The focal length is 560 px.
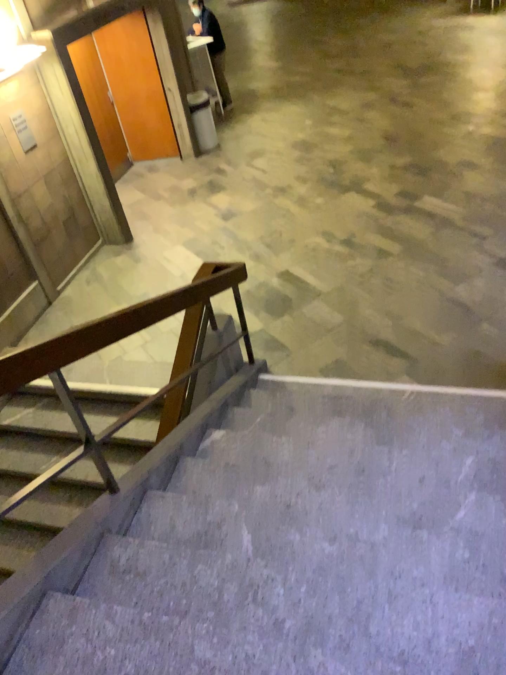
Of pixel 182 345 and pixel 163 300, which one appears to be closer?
pixel 163 300

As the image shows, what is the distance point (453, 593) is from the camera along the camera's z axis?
1.84 m

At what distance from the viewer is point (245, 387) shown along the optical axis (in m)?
3.82

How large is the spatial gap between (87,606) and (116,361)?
312 cm

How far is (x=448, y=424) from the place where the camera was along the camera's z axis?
10.0 feet

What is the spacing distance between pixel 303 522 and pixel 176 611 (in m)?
0.66

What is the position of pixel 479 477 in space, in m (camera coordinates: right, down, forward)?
(1.03, 0.66, 2.53)

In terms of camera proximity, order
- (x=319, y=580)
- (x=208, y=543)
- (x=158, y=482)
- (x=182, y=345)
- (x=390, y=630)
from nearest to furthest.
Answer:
1. (x=390, y=630)
2. (x=319, y=580)
3. (x=208, y=543)
4. (x=158, y=482)
5. (x=182, y=345)

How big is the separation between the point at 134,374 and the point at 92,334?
245 cm

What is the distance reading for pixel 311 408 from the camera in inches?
135

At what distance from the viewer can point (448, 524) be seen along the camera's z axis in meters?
2.21

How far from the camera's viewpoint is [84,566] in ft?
6.92

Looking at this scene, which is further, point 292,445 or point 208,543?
point 292,445

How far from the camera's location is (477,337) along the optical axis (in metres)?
4.19

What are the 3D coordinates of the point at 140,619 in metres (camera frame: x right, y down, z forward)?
(-0.36, 0.94, 1.81)

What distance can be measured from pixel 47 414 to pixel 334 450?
285 cm

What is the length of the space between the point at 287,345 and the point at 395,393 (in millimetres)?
1127

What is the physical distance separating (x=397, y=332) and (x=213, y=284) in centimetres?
185

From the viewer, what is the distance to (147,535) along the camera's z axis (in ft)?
7.49

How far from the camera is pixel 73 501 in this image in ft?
13.9

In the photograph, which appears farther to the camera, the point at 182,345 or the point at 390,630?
the point at 182,345

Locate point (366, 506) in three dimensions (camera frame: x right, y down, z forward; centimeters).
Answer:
(48, 74, 236)

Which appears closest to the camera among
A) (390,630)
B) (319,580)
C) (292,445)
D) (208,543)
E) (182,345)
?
(390,630)
